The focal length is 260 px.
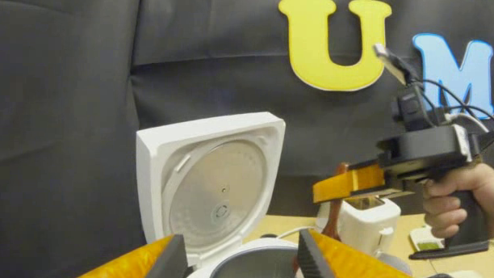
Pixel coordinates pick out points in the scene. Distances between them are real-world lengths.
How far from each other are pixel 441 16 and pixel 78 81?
1.17 meters

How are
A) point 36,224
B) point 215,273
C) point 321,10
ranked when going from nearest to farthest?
point 215,273 < point 36,224 < point 321,10

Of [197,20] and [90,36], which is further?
[197,20]

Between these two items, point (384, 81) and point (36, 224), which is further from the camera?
point (384, 81)

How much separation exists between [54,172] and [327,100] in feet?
2.63

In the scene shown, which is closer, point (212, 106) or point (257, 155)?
point (257, 155)

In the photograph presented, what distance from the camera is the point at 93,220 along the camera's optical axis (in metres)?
0.60

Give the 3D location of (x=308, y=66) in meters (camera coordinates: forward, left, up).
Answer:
(0.736, -0.189, 0.250)

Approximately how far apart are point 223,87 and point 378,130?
1.717ft

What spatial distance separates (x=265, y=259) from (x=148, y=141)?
1.165 ft

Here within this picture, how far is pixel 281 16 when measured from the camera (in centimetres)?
71.0

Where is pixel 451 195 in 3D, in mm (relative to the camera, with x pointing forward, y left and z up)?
(187, -200, -65)

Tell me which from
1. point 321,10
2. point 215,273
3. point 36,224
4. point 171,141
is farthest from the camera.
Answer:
point 321,10

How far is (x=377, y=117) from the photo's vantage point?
0.74 metres

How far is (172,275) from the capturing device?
0.378ft

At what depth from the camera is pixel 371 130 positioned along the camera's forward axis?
29.69 inches

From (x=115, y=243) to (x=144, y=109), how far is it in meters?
0.51

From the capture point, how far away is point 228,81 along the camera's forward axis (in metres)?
0.79

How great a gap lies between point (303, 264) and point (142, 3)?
0.98 m

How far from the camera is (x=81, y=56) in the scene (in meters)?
0.57

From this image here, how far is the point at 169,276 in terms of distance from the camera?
111 mm

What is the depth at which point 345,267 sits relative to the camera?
0.10 meters

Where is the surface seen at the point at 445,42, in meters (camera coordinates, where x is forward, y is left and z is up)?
(0.622, -0.678, 0.360)
